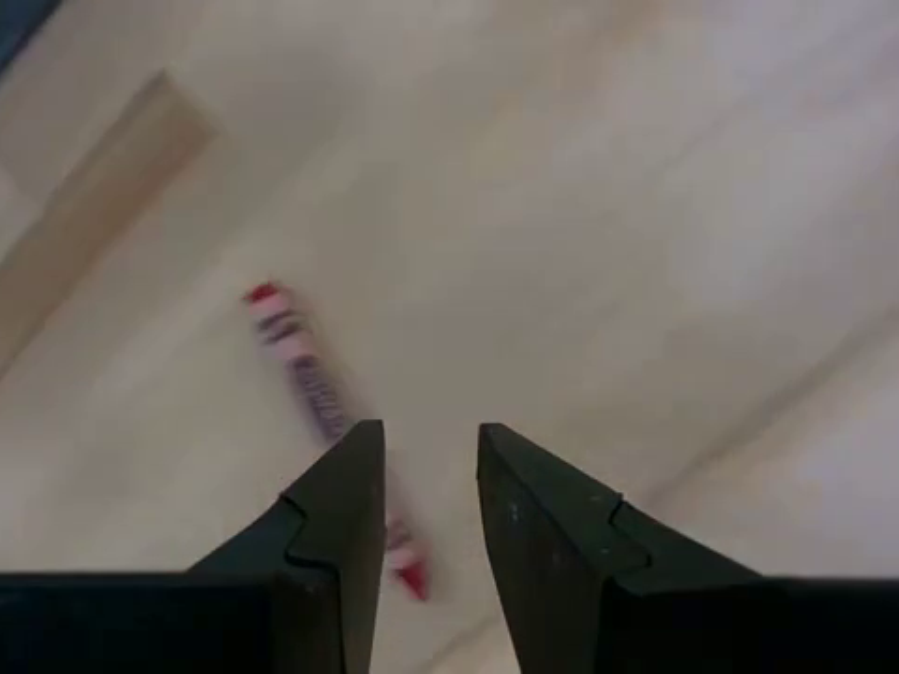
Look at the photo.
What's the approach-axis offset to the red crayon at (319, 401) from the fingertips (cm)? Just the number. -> 4.8
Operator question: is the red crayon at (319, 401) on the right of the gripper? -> No
